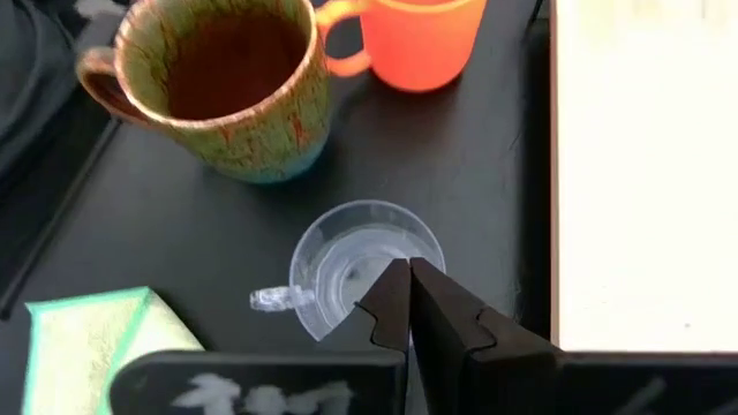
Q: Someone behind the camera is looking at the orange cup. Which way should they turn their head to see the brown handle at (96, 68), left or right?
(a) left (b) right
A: (a) left
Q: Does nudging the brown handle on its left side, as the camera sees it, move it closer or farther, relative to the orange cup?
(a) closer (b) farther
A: (a) closer
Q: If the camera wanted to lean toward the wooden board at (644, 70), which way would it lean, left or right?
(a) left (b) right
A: (b) right
